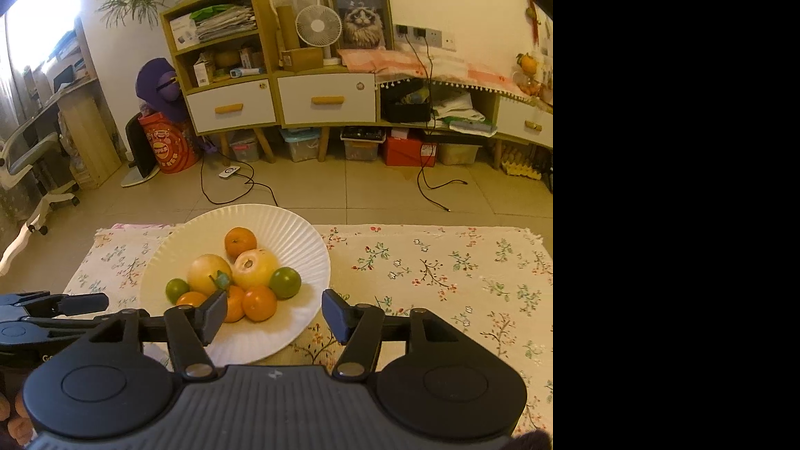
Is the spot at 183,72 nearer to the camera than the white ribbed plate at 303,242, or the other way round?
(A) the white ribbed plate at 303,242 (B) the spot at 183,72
A
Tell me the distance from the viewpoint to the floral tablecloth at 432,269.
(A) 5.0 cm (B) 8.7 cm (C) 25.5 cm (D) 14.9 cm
C
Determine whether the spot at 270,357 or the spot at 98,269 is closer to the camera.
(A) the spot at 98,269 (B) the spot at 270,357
B
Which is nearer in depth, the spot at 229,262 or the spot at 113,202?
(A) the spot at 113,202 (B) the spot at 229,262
B
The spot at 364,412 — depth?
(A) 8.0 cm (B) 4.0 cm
B
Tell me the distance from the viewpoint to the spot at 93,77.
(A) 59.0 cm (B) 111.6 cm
B
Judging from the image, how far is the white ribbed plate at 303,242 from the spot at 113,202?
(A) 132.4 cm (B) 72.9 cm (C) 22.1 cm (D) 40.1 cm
A
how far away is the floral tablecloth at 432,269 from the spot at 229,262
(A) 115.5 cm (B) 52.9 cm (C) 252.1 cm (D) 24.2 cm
D
